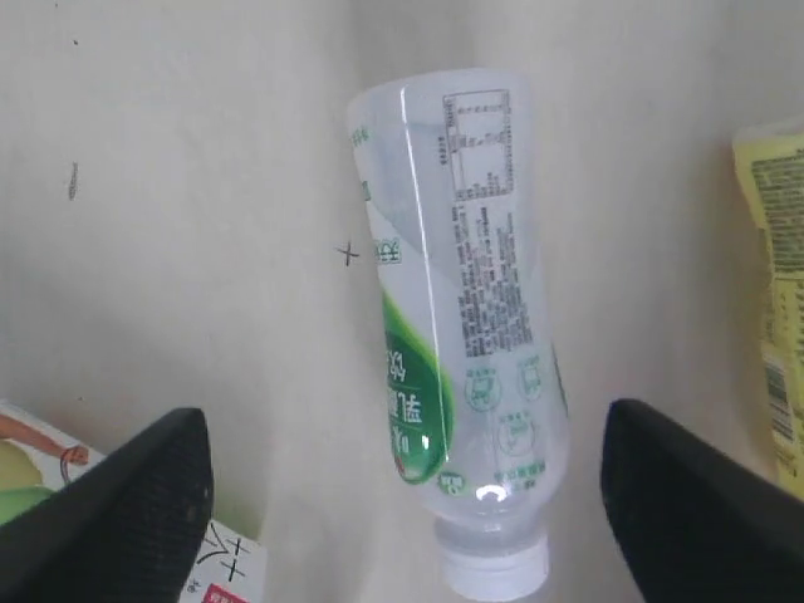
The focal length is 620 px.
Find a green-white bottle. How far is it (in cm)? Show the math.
Pixel: (460, 315)
Opposite edges: (386, 348), (548, 326)
Apparent span = sqrt((548 - 386)^2 + (348 - 326)^2) = 163 px
Real span: about 5.3 cm
Depth = focal length * real span / apparent span = 620 * 5.3 / 163 = 20.2 cm
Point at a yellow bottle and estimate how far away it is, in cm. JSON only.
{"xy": [782, 351], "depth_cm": 24.5}
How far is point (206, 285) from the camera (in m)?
0.249
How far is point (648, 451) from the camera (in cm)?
10.0
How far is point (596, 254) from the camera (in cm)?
27.0
